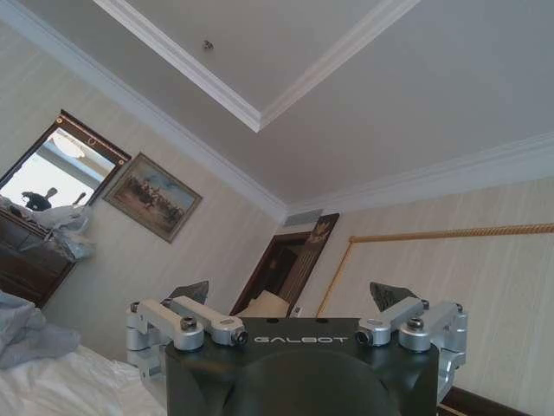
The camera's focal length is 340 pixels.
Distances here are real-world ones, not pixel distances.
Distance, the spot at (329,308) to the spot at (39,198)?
Around 2.70 metres.
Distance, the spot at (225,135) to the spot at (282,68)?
Around 1.16 metres.
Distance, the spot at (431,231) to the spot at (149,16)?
Around 2.54 metres.
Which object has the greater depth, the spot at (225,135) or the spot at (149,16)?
The spot at (225,135), by depth.
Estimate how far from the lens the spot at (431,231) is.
Approximately 2.01 metres.
